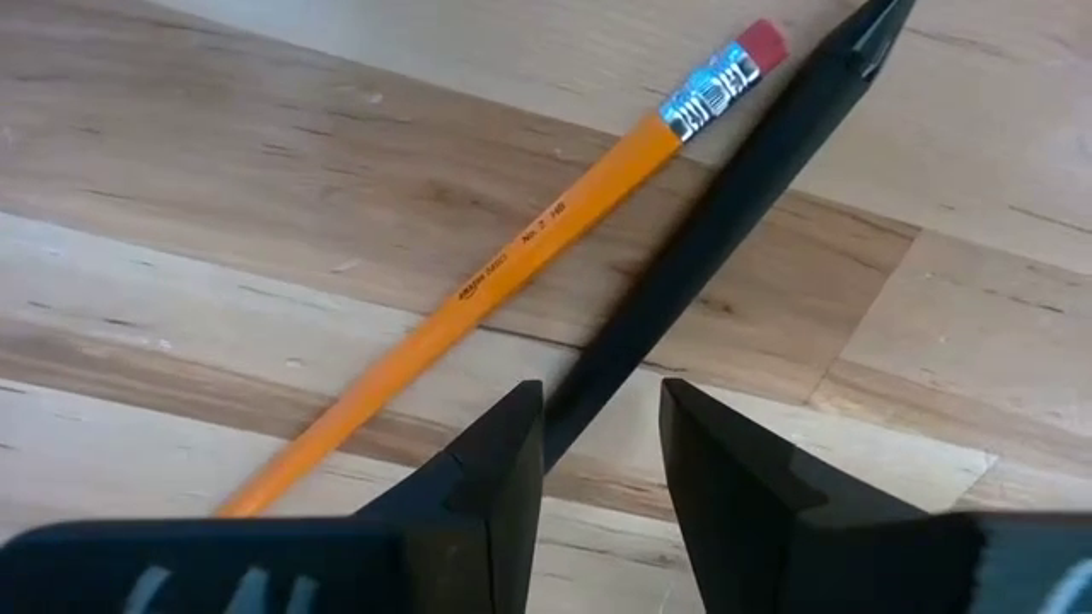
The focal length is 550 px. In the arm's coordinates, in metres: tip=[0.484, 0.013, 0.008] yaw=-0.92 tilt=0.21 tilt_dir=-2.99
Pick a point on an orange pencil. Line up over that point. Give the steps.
Orange pencil: pixel (514, 275)
Where the gripper would land: (610, 387)
Error right in the image ≈ -0.020 m
Error up in the image ≈ 0.024 m
Image right, in the arm's axes = (cos(yaw), sin(yaw)) = (cos(-0.92), sin(-0.92)) = (0.606, -0.796)
Image up, in the arm's axes = (-sin(yaw), cos(yaw)) = (0.796, 0.606)
Move = error right × image right + error up × image up = -0.020 × (0.606, -0.796) + 0.024 × (0.796, 0.606) = (0.007, 0.030) m
Target = tip + move = (0.484, 0.013) + (0.007, 0.030) = (0.491, 0.043) m
Distance to move = √(0.007² + 0.030²) = 0.031 m
Lined up to begin with (within 0.02 m)? 0.031 ≥ 0.02, so no
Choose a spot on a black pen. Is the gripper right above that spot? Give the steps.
Black pen: pixel (717, 190)
Where the gripper would land: (610, 387)
Error right in the image ≈ 0.015 m
Error up in the image ≈ 0.041 m
Image right, in the arm's axes = (cos(yaw), sin(yaw)) = (cos(-0.92), sin(-0.92)) = (0.606, -0.796)
Image up, in the arm's axes = (-sin(yaw), cos(yaw)) = (0.796, 0.606)
Move = error right × image right + error up × image up = 0.015 × (0.606, -0.796) + 0.041 × (0.796, 0.606) = (0.042, 0.013) m
Target = tip + move = (0.484, 0.013) + (0.042, 0.013) = (0.526, 0.026) m
Distance to move = √(0.042² + 0.013²) = 0.044 m
Lined up (within 0.02 m)? 0.044 ≥ 0.02, so no
